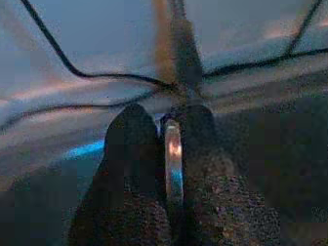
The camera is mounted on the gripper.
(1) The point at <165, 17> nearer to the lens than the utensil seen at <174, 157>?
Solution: No
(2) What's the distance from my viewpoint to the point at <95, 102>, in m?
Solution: Around 0.450 m
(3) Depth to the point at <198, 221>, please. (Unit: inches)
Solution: Around 2.6 in
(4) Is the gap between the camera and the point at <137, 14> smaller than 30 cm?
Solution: No
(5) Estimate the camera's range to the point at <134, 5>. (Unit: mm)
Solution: Around 432 mm
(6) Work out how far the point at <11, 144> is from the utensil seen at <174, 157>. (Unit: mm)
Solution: Around 367 mm
